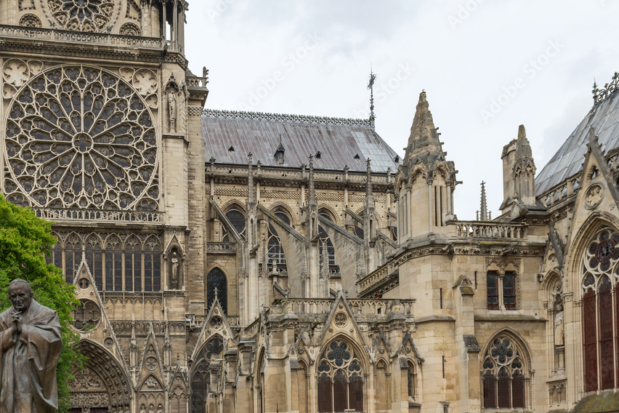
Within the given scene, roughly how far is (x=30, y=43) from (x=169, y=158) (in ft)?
27.5

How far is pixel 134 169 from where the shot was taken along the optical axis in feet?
155

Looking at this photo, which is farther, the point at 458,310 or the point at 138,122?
the point at 138,122

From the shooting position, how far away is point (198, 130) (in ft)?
166

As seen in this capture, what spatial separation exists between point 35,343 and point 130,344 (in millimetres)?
34715

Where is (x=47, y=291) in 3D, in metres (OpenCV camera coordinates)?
(-8.21, 2.68, 30.72)

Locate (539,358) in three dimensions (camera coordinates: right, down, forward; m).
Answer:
(7.11, 4.71, 30.05)

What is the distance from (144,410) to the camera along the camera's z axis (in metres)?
42.9

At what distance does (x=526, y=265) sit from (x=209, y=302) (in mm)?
23925

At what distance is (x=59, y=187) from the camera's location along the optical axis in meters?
46.0

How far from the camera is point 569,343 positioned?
28597 millimetres

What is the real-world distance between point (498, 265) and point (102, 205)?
2229 cm

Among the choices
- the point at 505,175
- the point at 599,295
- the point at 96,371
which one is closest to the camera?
the point at 599,295

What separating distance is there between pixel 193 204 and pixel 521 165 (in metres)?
21.7

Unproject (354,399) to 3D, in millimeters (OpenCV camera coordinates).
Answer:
(1353, 5751, 29033)

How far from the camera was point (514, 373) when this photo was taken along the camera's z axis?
30.0 meters

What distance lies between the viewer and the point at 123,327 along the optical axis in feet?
146

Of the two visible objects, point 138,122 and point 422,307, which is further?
point 138,122

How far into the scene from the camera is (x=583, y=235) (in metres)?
28.1

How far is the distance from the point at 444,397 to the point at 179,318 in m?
18.6

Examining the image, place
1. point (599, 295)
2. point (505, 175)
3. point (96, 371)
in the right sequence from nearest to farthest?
point (599, 295) → point (505, 175) → point (96, 371)

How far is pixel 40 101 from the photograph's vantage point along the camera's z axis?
46592mm

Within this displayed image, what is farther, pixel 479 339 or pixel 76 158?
pixel 76 158
